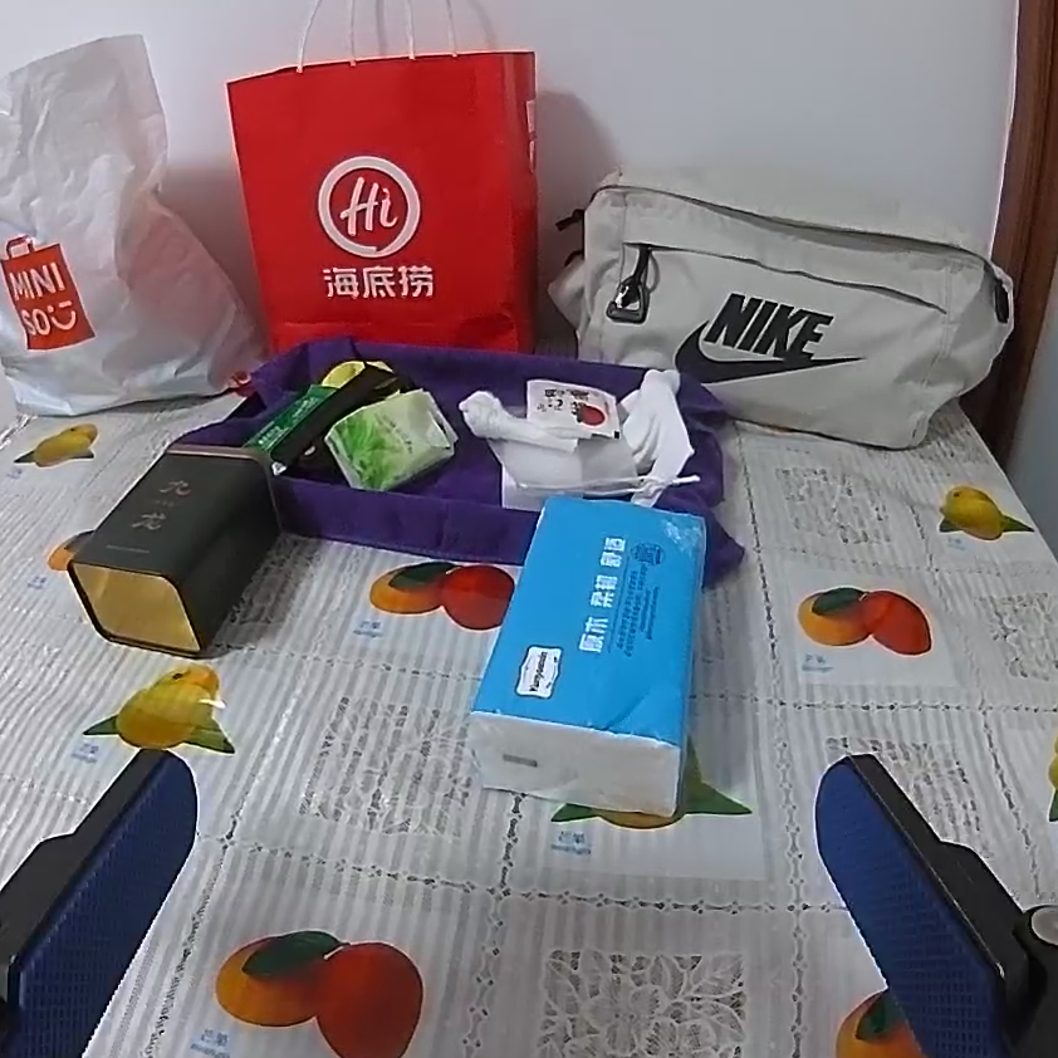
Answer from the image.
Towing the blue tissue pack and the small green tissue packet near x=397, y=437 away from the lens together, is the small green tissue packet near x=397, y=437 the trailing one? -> no
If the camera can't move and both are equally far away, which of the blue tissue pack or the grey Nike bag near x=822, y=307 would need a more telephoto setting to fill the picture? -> the blue tissue pack
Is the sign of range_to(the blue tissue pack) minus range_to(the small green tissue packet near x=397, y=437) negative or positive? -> negative
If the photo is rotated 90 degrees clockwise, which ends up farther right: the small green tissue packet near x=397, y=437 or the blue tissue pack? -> the small green tissue packet
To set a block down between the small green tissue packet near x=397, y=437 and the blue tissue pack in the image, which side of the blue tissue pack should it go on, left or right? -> left
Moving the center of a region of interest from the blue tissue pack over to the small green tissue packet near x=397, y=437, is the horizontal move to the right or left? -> left
